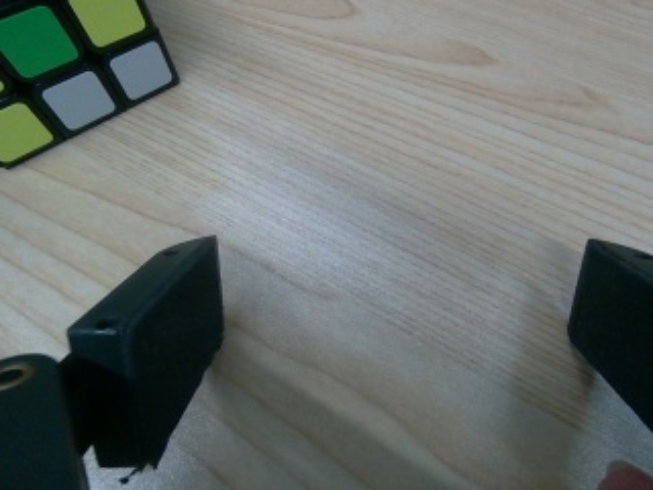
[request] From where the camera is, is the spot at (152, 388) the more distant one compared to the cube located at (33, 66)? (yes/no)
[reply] No.
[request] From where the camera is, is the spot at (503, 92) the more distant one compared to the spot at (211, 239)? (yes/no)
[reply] Yes.
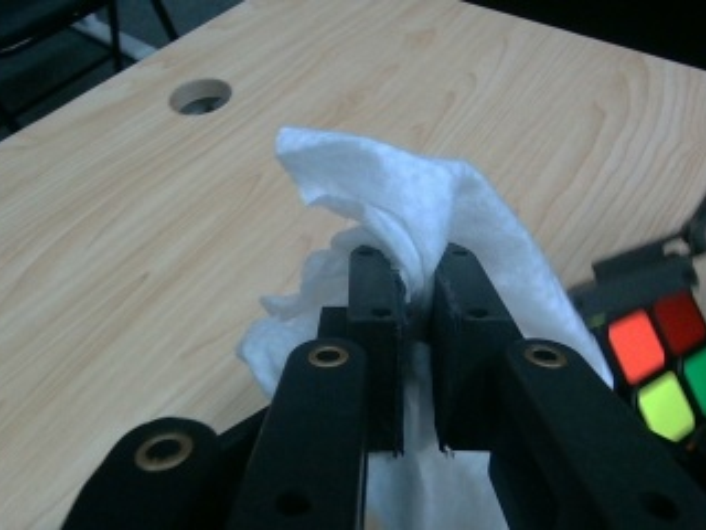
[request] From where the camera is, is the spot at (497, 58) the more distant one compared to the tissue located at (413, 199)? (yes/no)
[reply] Yes.
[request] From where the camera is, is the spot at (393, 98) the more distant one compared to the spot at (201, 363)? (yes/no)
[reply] Yes.
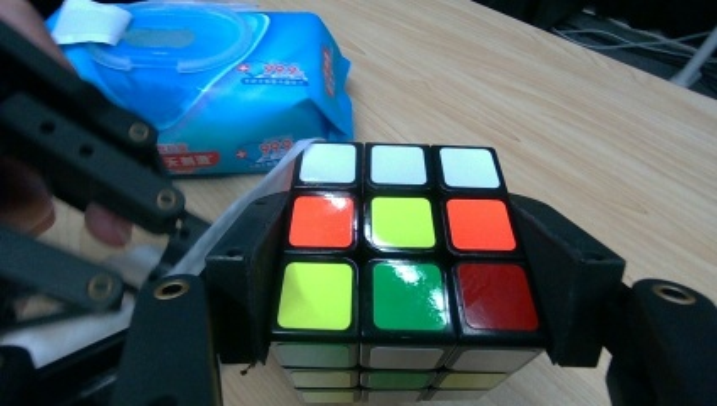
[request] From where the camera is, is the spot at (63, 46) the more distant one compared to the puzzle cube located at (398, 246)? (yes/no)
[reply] Yes.
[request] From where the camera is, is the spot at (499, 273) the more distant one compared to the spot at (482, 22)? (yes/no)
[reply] No.
